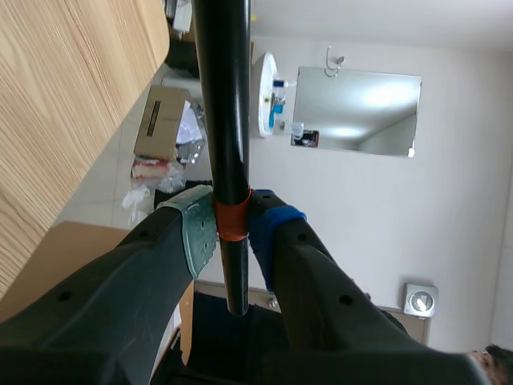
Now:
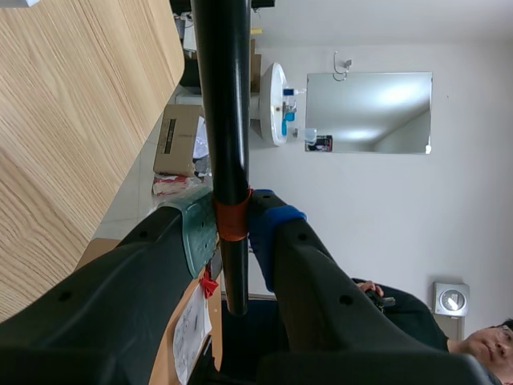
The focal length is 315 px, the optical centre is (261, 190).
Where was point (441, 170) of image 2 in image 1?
[422, 174]
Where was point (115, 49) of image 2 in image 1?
[90, 20]
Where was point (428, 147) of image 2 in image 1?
[411, 150]
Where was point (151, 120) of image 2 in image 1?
[128, 102]
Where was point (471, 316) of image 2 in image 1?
[438, 318]
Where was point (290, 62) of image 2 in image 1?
[282, 54]
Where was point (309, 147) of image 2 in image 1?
[295, 141]
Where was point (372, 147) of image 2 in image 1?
[357, 146]
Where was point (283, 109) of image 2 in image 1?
[272, 100]
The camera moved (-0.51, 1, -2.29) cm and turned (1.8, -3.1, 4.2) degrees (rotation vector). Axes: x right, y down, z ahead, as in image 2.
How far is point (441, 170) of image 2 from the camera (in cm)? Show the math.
Match in image 1: (422, 174)
Lens distortion: small
Corrected for the turn = (422, 174) rotated by (-1.8, 3.1, -4.2) degrees = (443, 171)
Shift in x = 443 − 441 = 2 px, too small to triangulate
Estimated depth ≈ 224.5 cm
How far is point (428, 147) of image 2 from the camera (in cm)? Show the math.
Match in image 1: (411, 150)
Lens distortion: small
Corrected for the turn = (411, 150) rotated by (-1.8, 3.1, -4.2) degrees = (429, 147)
Shift in x = 429 − 428 = 1 px, too small to triangulate
Estimated depth ≈ 225.6 cm
